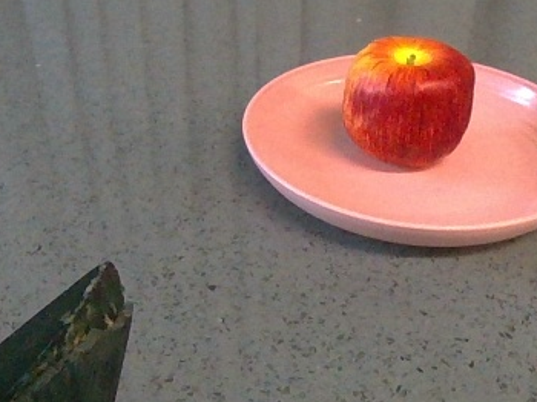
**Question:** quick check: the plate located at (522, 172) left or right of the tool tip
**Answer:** Aligning the TCP with the plate requires a shift to the right.

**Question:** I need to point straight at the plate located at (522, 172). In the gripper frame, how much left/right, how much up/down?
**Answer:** To line the gripper up with the plate located at (522, 172) in its own frame, it should move 10.8cm right and 11.6cm down.

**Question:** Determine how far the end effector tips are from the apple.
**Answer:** Right now, the apple is 21.3cm from the gripper tips.

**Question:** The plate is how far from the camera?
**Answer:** Judging by eye, the plate is 34.1cm from the camera.

